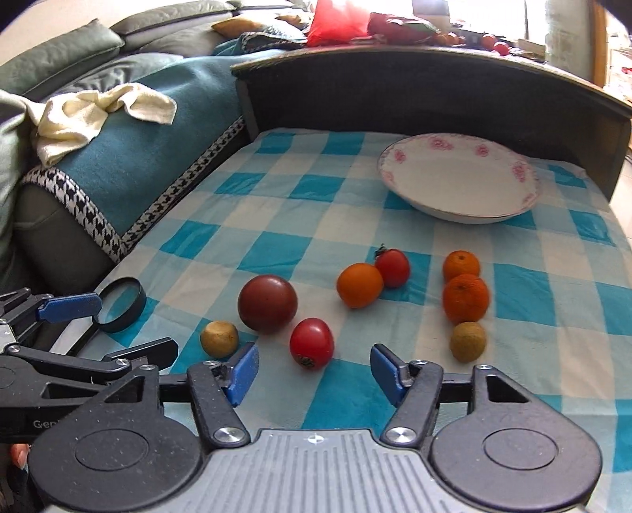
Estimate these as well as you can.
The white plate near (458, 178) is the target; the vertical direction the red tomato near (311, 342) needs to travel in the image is up.
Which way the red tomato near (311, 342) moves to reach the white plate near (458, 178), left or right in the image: right.
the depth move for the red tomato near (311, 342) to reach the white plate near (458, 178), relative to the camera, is farther
